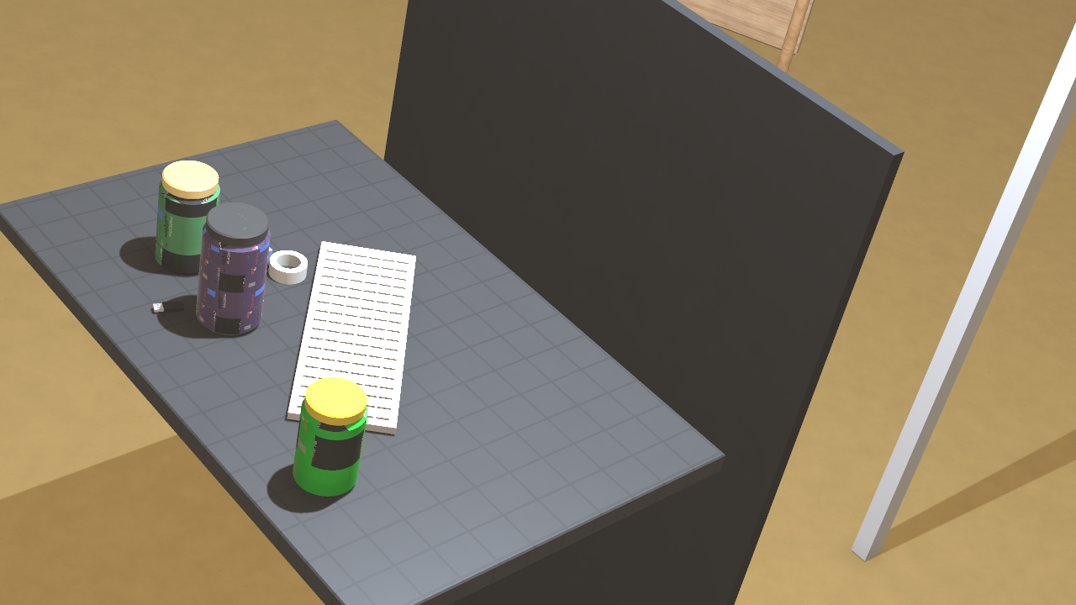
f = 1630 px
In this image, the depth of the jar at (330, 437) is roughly 1.80m.
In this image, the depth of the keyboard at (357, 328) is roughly 2.09m.
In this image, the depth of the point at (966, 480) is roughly 3.49m.
